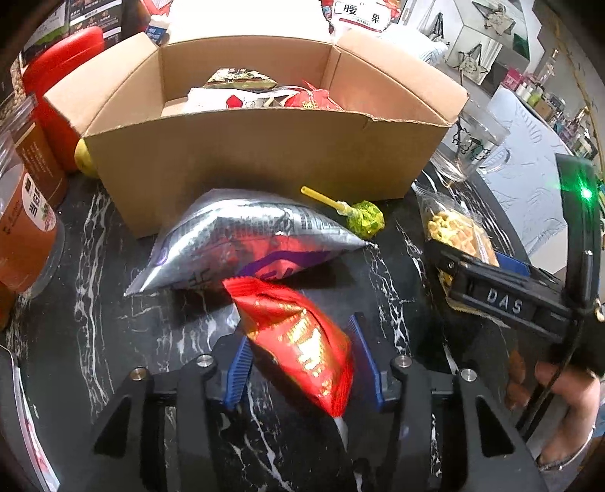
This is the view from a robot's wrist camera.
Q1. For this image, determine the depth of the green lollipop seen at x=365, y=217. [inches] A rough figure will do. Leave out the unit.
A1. 6

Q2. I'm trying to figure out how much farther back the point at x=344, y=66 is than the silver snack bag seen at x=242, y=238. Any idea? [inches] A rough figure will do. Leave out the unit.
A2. 5

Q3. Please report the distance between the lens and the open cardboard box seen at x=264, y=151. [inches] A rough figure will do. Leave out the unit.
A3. 4

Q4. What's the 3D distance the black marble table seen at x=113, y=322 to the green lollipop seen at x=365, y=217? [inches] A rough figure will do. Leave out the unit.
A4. 7

